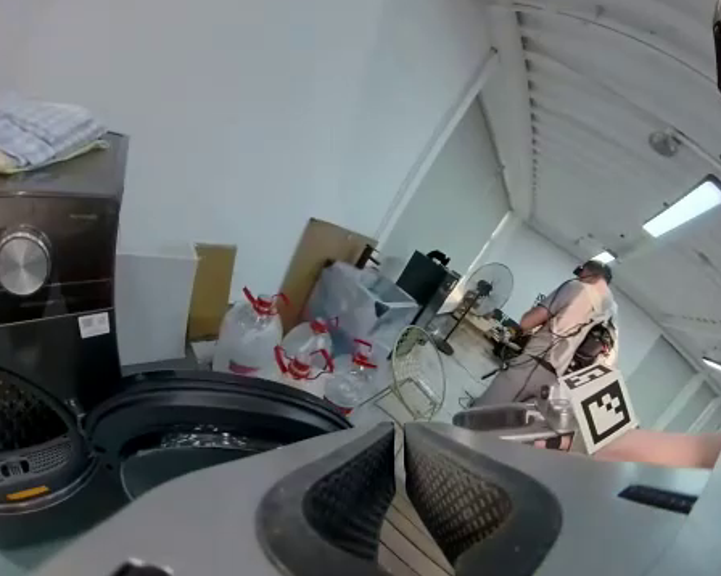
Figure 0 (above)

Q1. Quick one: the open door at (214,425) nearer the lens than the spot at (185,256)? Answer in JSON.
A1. {"result": true}

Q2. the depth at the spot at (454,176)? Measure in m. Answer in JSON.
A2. {"result_m": 2.17}

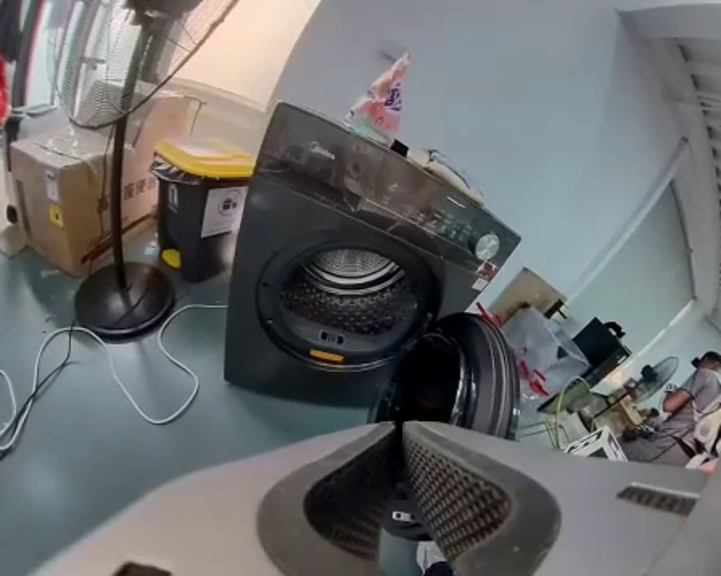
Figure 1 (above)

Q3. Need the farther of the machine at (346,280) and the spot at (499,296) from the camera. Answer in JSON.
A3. {"result": "spot at (499,296)"}

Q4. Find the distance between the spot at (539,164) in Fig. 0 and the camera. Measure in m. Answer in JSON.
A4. {"result_m": 2.54}

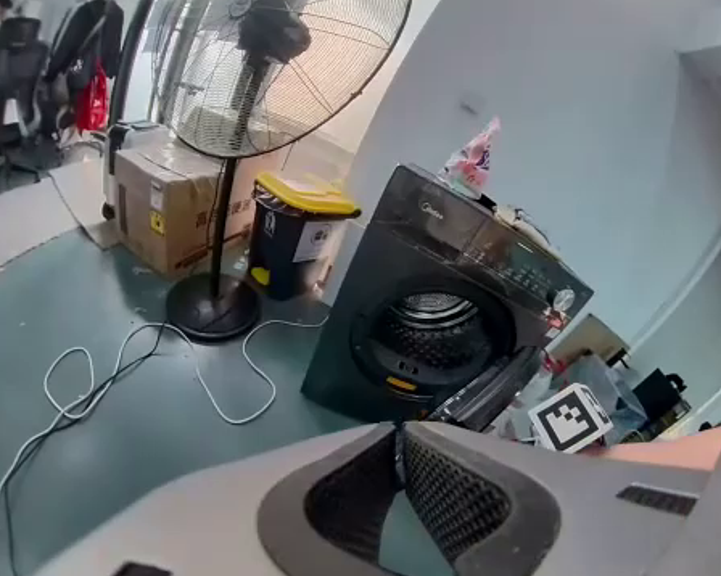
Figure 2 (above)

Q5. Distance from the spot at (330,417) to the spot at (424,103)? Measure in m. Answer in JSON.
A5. {"result_m": 1.37}

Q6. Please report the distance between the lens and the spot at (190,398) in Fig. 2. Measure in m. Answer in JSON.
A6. {"result_m": 0.70}

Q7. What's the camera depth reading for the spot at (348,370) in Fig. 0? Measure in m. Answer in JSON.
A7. {"result_m": 1.14}

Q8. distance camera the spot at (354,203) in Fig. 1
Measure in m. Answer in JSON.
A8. {"result_m": 0.44}

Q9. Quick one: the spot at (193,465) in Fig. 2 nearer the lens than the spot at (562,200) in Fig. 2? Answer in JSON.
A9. {"result": true}

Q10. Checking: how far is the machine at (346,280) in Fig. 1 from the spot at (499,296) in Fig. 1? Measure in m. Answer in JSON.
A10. {"result_m": 1.31}

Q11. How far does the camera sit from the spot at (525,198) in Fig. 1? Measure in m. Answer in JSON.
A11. {"result_m": 1.14}

